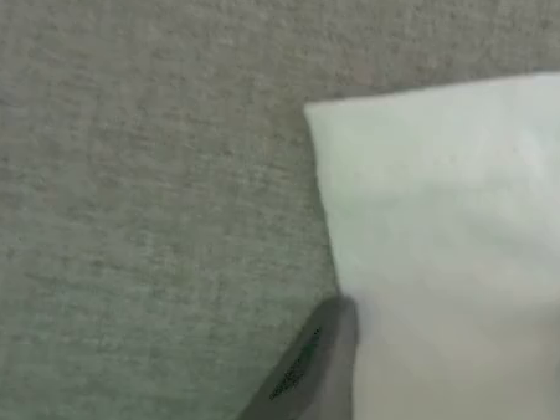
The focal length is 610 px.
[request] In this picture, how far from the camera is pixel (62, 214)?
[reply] 10.9 cm
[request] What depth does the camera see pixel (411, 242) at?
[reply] 9.9 cm
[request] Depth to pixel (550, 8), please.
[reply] 10.1 cm
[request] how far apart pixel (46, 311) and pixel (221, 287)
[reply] 2.7 cm
